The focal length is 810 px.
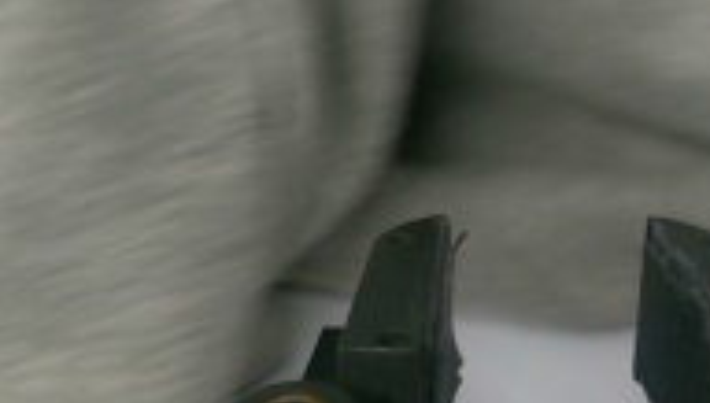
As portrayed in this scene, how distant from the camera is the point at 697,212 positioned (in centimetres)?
13.9

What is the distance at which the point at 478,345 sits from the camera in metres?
0.143

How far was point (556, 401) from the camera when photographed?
0.137 meters

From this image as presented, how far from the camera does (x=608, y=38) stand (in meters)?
0.128

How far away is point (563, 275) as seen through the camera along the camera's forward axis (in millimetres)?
144

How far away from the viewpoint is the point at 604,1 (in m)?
0.125

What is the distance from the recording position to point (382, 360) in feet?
0.255

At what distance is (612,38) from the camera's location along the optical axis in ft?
0.418

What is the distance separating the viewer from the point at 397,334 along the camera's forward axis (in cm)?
8.0
